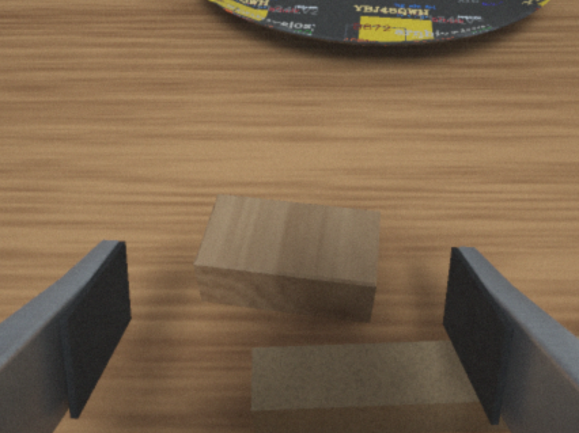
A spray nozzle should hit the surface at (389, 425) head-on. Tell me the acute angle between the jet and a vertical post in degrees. 90
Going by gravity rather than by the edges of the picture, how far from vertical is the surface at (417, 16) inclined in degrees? 90
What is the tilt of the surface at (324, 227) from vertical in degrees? 90
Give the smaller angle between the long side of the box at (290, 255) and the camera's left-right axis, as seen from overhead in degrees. 9
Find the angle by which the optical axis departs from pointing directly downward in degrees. 41
